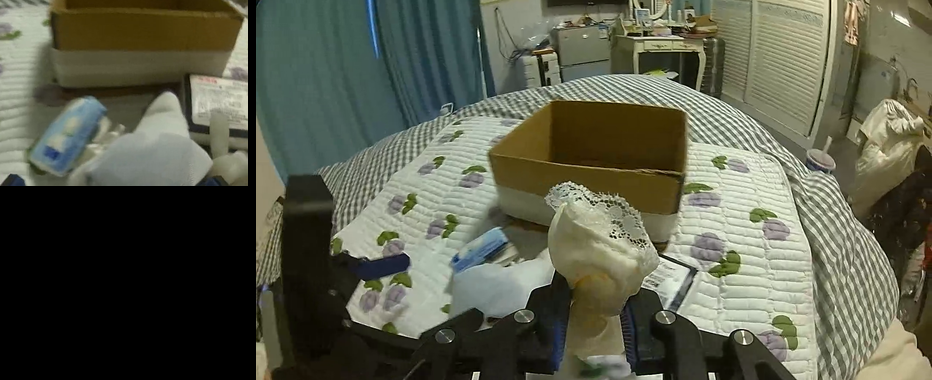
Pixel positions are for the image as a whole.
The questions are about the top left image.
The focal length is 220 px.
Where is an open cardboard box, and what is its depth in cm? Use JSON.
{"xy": [141, 18], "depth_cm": 18.8}
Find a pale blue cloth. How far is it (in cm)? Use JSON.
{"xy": [145, 178], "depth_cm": 12.8}
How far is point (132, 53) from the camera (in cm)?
21.4
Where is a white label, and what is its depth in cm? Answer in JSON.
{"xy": [233, 104], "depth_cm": 18.9}
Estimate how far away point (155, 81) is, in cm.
24.9
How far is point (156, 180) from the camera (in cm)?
12.6
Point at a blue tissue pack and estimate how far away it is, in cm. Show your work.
Position in the image: (68, 139)
Endpoints: (43, 171), (96, 98)
Size in pixels = √((96 − 43)² + (171 − 98)²) = 90 px
True size ≈ 7.8 cm
Depth = focal length × true size ÷ size in pixels = 220 × 7.8 ÷ 90 = 19.1 cm
